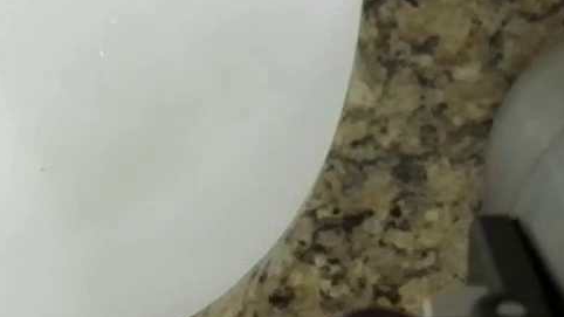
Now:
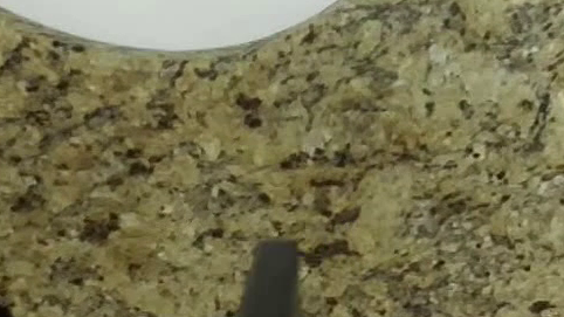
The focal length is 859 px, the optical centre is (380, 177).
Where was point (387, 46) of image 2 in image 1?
out of view
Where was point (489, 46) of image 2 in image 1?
out of view
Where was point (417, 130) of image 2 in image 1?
out of view
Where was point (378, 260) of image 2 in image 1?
out of view
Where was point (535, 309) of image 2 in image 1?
out of view
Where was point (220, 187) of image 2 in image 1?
out of view
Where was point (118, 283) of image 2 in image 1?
out of view
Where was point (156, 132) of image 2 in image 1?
out of view
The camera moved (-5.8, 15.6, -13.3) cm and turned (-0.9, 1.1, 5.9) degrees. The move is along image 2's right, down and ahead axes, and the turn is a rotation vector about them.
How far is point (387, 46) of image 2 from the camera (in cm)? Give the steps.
Same point in image 1: out of view, so can't triangulate
Depth ≈ 45.0 cm
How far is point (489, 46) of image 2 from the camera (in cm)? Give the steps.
Same point in image 1: out of view, so can't triangulate
Depth ≈ 45.1 cm
